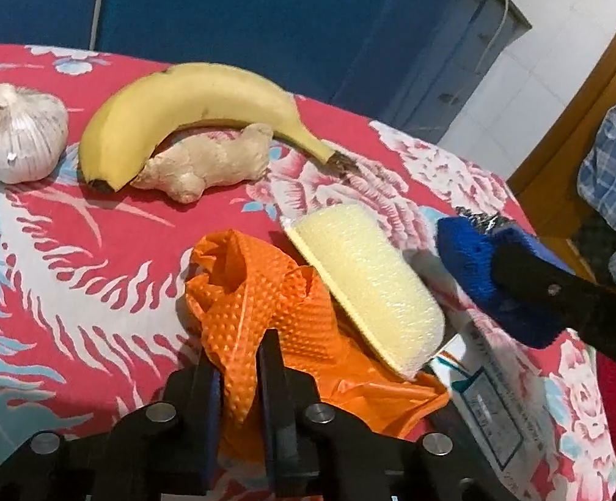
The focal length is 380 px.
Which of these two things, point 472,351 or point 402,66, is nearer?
point 472,351

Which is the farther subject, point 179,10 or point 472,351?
point 179,10

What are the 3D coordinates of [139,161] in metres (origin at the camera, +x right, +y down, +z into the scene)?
(-0.073, -0.039, 0.150)

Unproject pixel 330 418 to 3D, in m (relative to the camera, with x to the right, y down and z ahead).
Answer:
(0.006, 0.037, 0.078)

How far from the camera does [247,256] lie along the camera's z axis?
11.8cm

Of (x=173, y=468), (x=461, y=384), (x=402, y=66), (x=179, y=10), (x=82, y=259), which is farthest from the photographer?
(x=402, y=66)

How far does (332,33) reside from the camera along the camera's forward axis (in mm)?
546

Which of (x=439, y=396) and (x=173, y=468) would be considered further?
(x=439, y=396)

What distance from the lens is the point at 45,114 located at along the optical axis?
0.126 m

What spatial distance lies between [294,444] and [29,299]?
0.108 metres

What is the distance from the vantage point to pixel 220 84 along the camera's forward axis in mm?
197

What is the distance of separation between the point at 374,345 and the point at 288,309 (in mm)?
49

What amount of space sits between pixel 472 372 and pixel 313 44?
54.7 cm

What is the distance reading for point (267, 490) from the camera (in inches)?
4.37

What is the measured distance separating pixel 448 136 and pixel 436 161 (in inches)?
44.05

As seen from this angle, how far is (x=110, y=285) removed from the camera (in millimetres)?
130

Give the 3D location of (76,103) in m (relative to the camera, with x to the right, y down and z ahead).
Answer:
(-0.135, -0.089, 0.182)

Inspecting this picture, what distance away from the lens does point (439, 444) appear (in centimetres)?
6.9

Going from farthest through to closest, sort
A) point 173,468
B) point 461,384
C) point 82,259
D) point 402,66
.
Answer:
point 402,66, point 461,384, point 82,259, point 173,468

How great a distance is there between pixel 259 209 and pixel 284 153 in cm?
5.6

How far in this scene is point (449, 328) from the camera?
201 millimetres

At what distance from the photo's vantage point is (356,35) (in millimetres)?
582

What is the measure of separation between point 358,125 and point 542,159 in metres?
1.090
